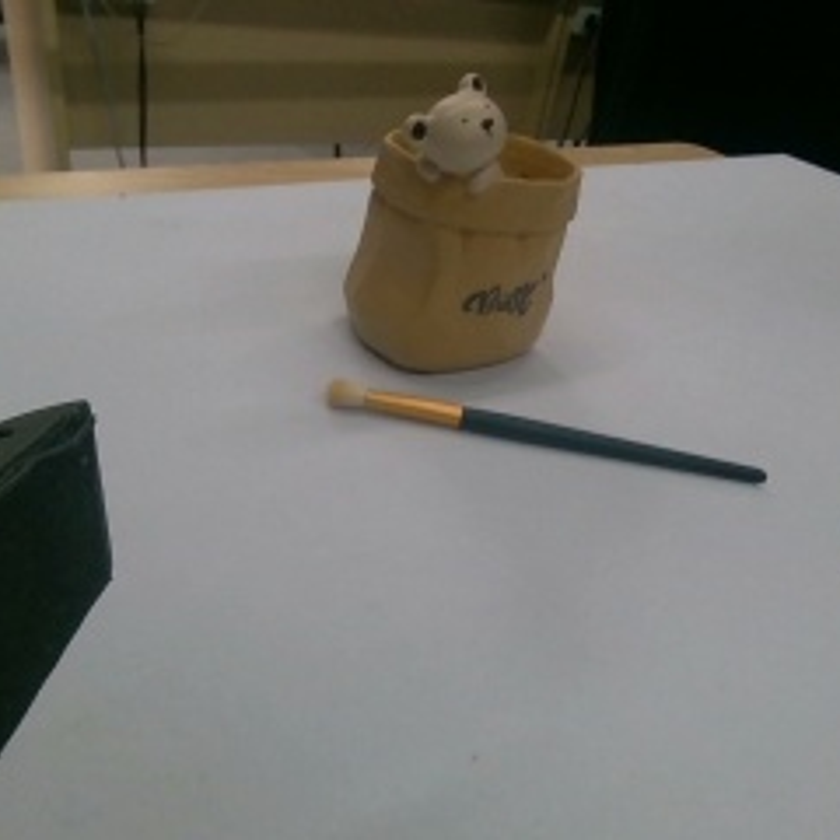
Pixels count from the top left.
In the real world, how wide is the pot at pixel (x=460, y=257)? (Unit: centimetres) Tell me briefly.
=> The pot at pixel (x=460, y=257) is approximately 7.4 cm in width.
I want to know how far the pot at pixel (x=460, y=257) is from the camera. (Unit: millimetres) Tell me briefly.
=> Along the camera's viewing axis, the pot at pixel (x=460, y=257) is 270 mm out.
